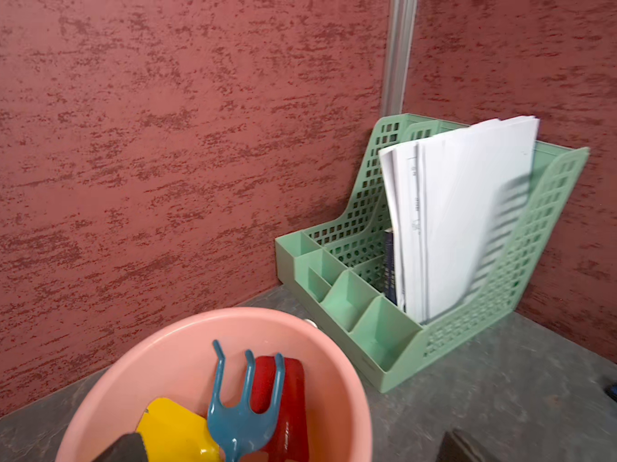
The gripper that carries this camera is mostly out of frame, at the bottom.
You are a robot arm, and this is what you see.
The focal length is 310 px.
1. Tell me the horizontal and vertical moves to align the end effector with the red trowel at (288, 446). I need it in m.
About 0.004 m to the left and 0.184 m down.
2. How far apart sideways are the gripper tips and the pink bucket at (169, 368), and in what direction, in m?
It comes to 0.118 m to the left.
3. 0.2 m forward along the gripper axis — would that still leave it short of the red trowel at (288, 446)?
No
4. How far forward must the end effector still travel before its fingertips draw level with the pink bucket at (169, 368), in m?
I'd say 0.164 m.
